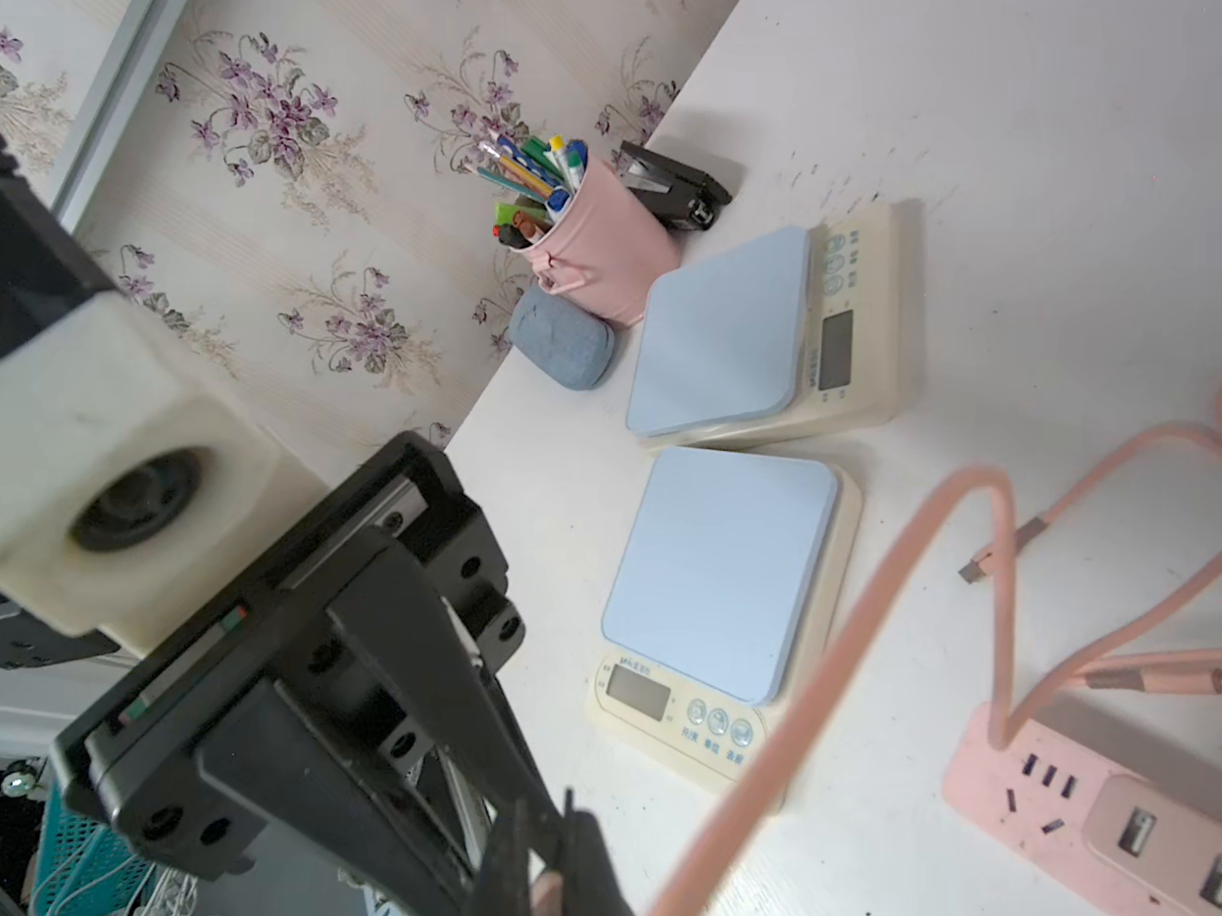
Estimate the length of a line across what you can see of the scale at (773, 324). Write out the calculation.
Real size ≈ 16.8 cm
Edge pixels: (638, 357), (898, 310)
Size in pixels = sqrt((898 - 638)^2 + (357 - 310)^2) = 264 px
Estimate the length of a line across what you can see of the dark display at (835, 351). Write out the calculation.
Real size ≈ 4.4 cm
Edge pixels: (833, 388), (838, 313)
Size in pixels = sqrt((838 - 833)^2 + (388 - 313)^2) = 75 px
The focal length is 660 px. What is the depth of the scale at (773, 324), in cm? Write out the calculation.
Distance = focal length * real size / size in pixels = 660 * 16.8 / 264 = 42.0 cm
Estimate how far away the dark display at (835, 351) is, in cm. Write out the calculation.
Distance = focal length * real size / size in pixels = 660 * 4.4 / 75 = 38.7 cm
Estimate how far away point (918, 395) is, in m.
0.36
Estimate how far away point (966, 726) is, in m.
0.29
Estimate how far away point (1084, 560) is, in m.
0.28
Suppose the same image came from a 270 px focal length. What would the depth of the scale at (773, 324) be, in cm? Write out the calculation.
Distance = focal length * real size / size in pixels = 270 * 16.8 / 264 = 17.2 cm
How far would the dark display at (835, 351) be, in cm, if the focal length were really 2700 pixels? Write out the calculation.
Distance = focal length * real size / size in pixels = 2700 * 4.4 / 75 = 158.4 cm
